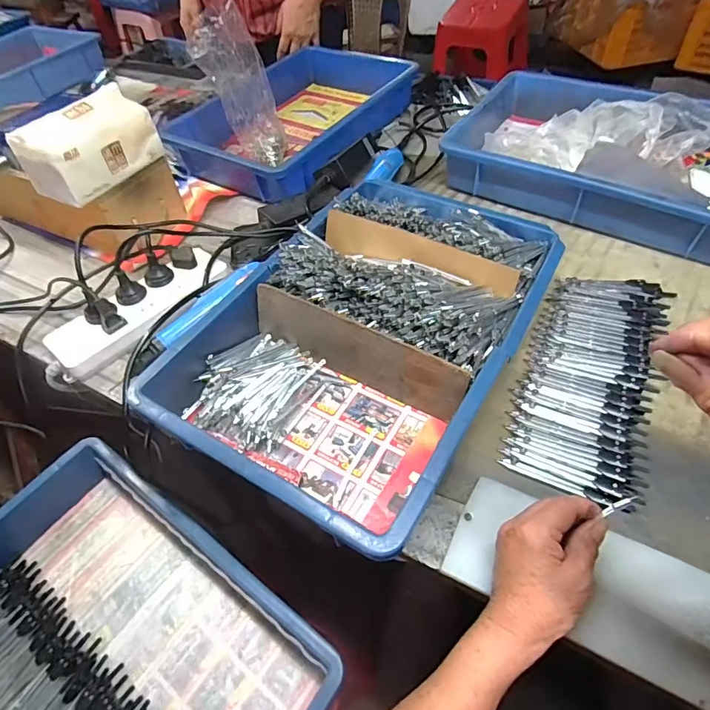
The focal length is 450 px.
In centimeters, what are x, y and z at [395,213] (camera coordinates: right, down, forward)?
(4.9, -17.0, 54.2)

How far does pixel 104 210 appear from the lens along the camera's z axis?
1.976 feet

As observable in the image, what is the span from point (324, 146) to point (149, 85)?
0.569m

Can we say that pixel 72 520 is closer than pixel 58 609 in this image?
No

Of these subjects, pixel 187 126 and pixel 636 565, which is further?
pixel 187 126

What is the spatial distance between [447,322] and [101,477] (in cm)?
50.8

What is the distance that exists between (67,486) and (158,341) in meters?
0.251

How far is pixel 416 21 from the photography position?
2.086 metres

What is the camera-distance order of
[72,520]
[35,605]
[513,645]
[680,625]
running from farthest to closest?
1. [72,520]
2. [35,605]
3. [680,625]
4. [513,645]

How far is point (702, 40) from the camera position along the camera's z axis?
5.563 feet

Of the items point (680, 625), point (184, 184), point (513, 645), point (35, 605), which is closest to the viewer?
point (513, 645)

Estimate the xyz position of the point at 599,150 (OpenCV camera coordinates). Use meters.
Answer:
(0.297, -0.247, 0.546)

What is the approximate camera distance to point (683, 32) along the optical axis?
169.9 centimetres

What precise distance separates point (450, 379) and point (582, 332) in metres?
0.199

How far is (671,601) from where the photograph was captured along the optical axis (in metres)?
0.339

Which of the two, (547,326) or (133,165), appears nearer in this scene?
(547,326)

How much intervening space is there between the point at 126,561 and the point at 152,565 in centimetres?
3.5

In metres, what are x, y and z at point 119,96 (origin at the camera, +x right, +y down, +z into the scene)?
(-0.306, -0.336, 0.587)

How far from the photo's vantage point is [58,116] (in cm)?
53.7

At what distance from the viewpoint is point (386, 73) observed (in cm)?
94.0

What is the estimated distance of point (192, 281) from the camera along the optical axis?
1.918 feet

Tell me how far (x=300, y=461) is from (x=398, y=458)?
0.312ft

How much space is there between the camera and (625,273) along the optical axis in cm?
58.4
